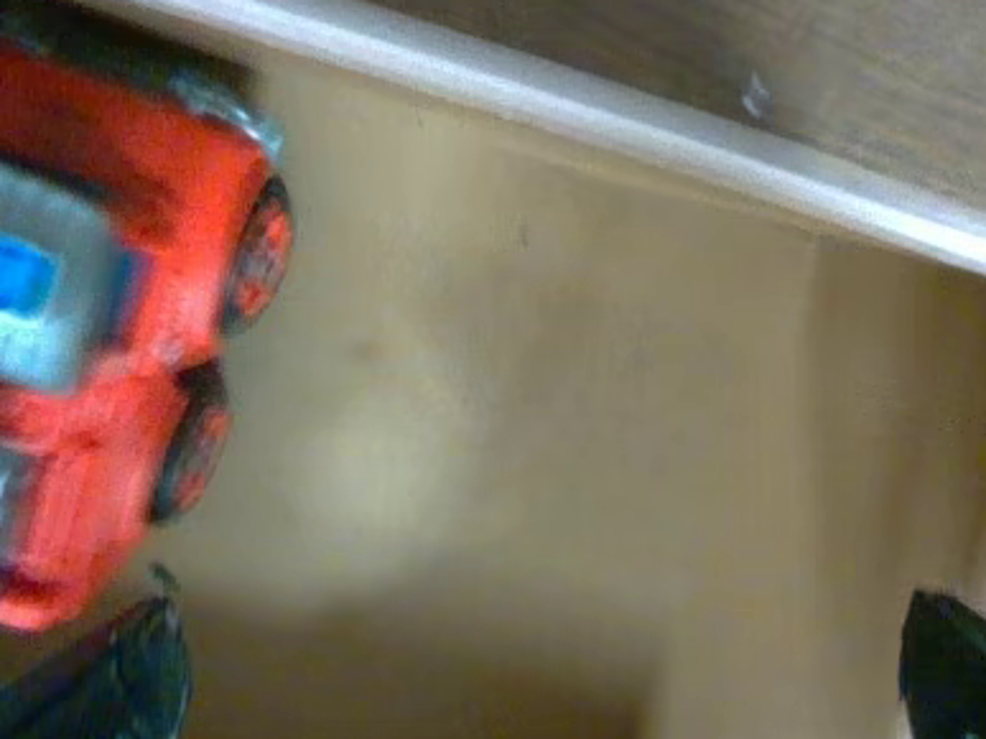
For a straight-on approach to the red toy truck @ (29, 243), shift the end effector 7cm left and 4cm up.
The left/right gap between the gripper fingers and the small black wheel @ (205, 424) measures 7cm left.
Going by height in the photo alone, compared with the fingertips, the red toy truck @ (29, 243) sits higher.
